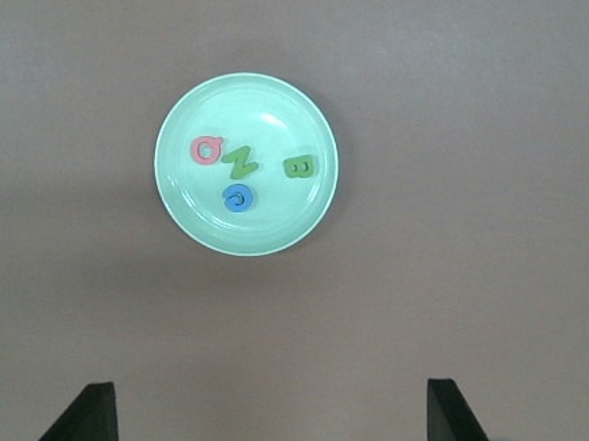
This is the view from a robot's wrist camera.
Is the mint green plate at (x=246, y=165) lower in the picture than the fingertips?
no
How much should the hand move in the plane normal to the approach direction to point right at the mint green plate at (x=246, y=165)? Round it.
left: 0.05 m; up: 0.05 m
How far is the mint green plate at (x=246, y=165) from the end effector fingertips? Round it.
0.44 m
